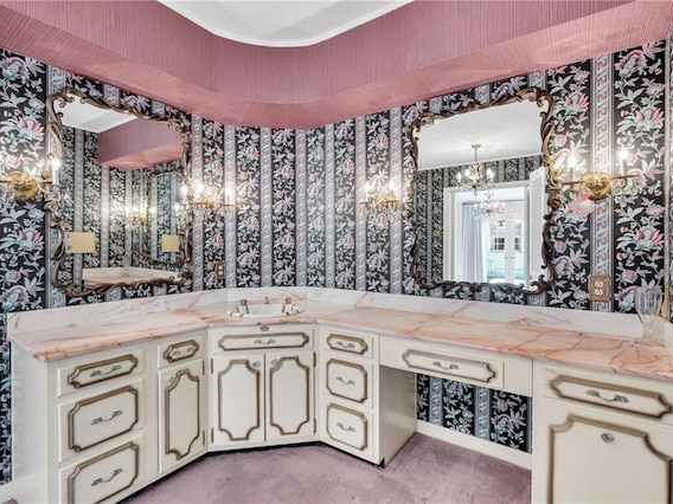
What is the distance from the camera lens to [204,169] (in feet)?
9.54

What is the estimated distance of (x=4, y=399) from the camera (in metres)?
1.96

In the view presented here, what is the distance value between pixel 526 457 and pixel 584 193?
1.56 meters

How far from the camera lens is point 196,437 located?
224 centimetres

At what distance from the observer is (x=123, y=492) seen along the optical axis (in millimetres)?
1917

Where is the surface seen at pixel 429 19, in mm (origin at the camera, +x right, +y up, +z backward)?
(512, 1282, -2092)

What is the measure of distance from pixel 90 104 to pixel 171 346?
1.52 meters

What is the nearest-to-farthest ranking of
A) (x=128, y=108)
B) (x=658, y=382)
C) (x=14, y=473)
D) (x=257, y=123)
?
(x=658, y=382) → (x=14, y=473) → (x=128, y=108) → (x=257, y=123)

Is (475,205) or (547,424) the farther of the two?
(475,205)

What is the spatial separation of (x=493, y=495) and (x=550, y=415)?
711 mm

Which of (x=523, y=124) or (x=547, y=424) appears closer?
(x=547, y=424)

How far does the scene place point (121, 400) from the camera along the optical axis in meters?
1.88

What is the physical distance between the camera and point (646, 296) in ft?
5.82

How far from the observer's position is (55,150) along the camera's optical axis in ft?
7.01

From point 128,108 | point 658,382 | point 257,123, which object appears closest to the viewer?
point 658,382

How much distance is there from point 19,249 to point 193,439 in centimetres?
141

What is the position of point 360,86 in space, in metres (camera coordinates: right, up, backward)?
(0.15, 1.03, -2.37)

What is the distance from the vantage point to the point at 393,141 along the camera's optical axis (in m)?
2.75

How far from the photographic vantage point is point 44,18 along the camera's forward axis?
1731 mm

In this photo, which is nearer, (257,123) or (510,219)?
(510,219)

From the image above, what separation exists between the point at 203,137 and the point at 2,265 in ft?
4.91

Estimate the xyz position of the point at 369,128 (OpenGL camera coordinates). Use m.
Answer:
(0.24, 0.93, -2.86)

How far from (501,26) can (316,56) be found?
3.88ft
